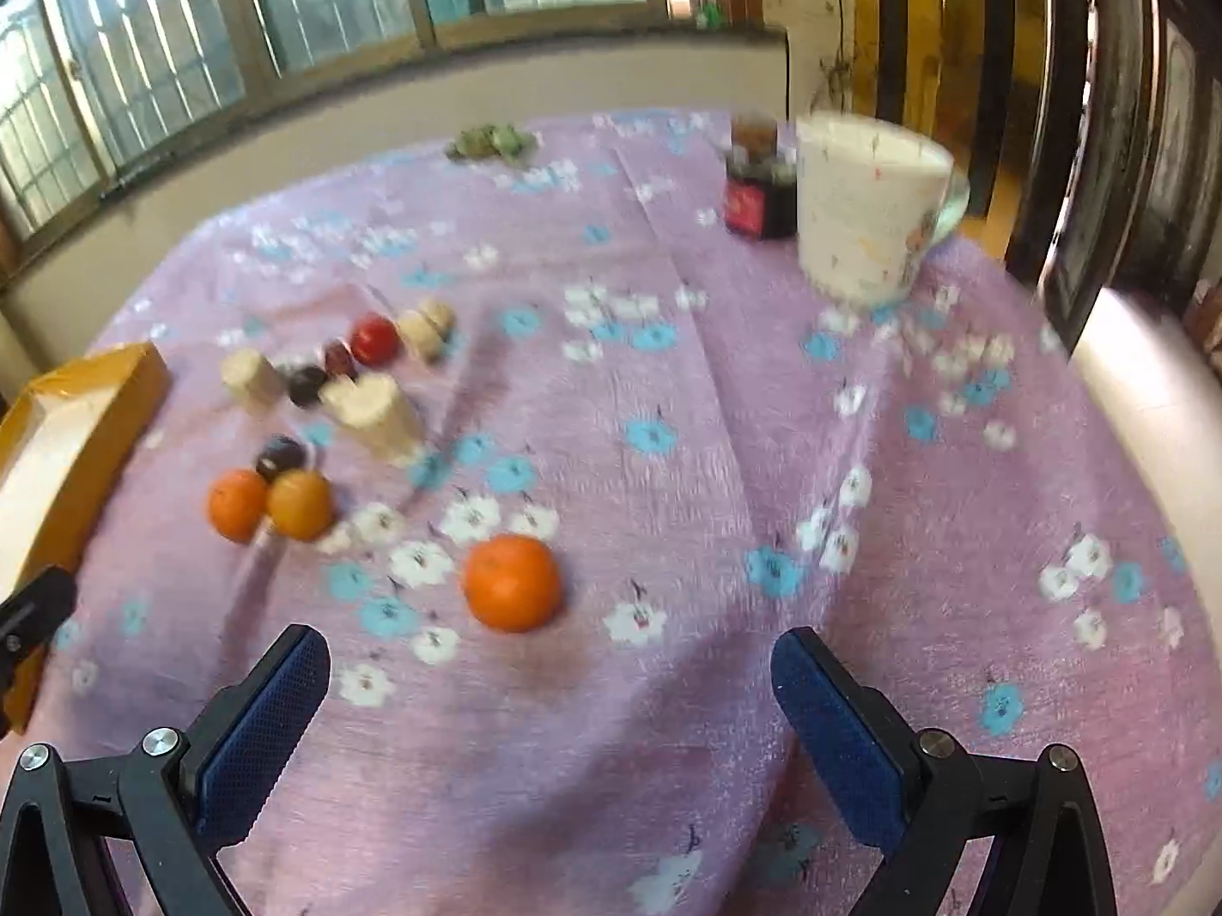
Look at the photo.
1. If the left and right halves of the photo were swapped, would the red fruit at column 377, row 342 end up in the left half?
no
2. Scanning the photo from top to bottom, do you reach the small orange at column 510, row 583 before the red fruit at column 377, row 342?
no
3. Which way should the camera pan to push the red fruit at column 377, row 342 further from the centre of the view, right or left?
right
